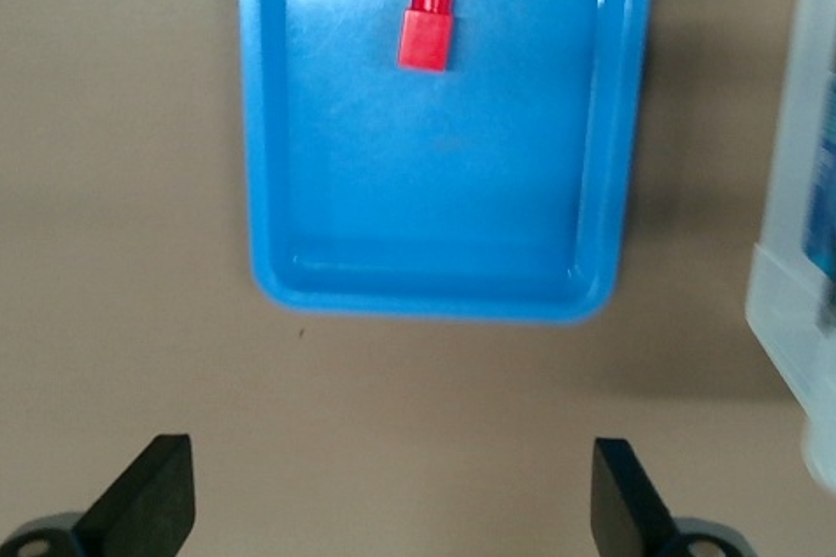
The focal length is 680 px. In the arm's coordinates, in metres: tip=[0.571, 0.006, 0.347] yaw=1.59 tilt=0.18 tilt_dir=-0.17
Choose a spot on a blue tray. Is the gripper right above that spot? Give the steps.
Blue tray: at (458, 191)
Spot straight below the gripper: (436, 182)
Error right in the image ~ 0.017 m
Error up in the image ~ -0.007 m
Image right, in the arm's axes = (cos(yaw), sin(yaw)) = (cos(1.59), sin(1.59)) = (-0.019, 1.000)
Image up, in the arm's axes = (-sin(yaw), cos(yaw)) = (-1.000, -0.019)
Move = error right * image right + error up * image up = 0.017 * (-0.019, 1.000) + (-0.007) * (-1.000, -0.019) = (0.007, 0.017) m
Target = tip + move = (0.571, 0.006) + (0.007, 0.017) = (0.578, 0.023) m
Distance to move = sqrt(0.007**2 + 0.017**2) = 0.018 m
Lined up (within 0.02 m)? 0.018 < 0.02, so yes
